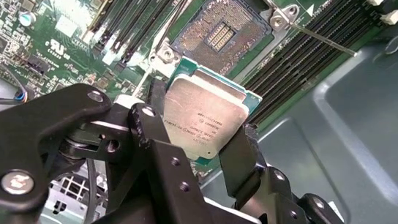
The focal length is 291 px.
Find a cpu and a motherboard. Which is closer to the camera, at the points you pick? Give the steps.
Cpu: pixel (203, 121), depth ≈ 14.7 cm
Motherboard: pixel (56, 40), depth ≈ 22.3 cm
Compare the depths: 14.7 < 22.3
Closer to the camera: cpu
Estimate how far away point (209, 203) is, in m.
0.090
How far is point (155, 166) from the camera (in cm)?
8.2
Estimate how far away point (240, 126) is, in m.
0.149
